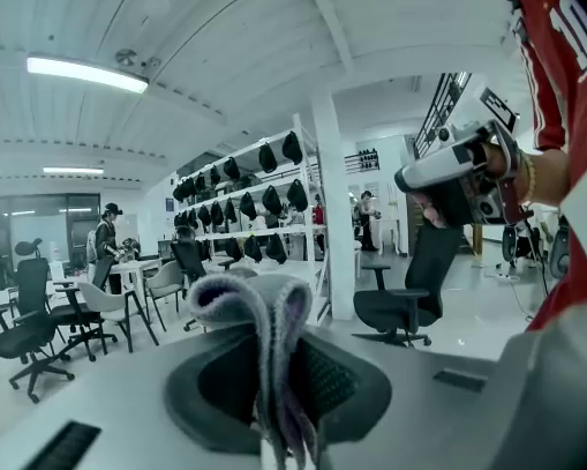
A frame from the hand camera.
The point at (285,82) is further than the point at (117,332) by how much?
(A) 0.7 feet
(B) 1.2 feet
(C) 0.4 feet
(D) 2.0 feet
Answer: D
How far does the camera sit from the point at (209,127)?
(A) 8.0 feet
(B) 4.9 feet
Answer: A
is the point at (211,261) behind the point at (398,276) depth-wise
(A) No
(B) Yes
Answer: A
What's the camera's distance to the point at (207,243)?
(A) 3.5 feet
(B) 11.8 feet
(C) 21.7 feet
(D) 6.4 feet
Answer: D
Checking: how far is the point at (134,128) from the point at (117,332)?
(A) 16.1 feet
(B) 9.9 feet
(C) 26.1 feet
(D) 42.4 feet
Answer: B
